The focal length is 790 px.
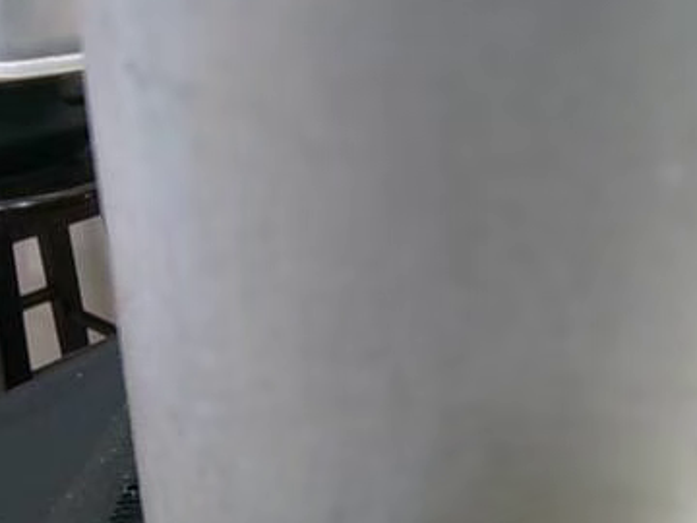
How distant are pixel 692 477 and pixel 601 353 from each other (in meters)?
0.014

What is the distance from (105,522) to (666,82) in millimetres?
56

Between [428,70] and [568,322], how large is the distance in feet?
0.063

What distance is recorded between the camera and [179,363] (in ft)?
0.193

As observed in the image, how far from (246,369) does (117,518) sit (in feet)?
0.073

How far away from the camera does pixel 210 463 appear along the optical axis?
0.059 metres

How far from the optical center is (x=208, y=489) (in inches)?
2.35

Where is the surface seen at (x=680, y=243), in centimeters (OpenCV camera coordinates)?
(2.2, -0.1, 5.3)

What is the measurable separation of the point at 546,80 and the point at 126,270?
0.034m

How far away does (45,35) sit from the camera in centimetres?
64.2

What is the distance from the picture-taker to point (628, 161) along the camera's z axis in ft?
0.169

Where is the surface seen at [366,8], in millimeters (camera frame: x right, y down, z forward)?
(1, -16, 49)

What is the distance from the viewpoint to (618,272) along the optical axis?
53 mm

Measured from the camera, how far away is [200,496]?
0.197 ft

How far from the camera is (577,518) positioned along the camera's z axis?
0.190 ft

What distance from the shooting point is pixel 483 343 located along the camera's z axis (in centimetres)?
5.4

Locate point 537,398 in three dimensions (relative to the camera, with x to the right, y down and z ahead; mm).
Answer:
(13, 9, 55)
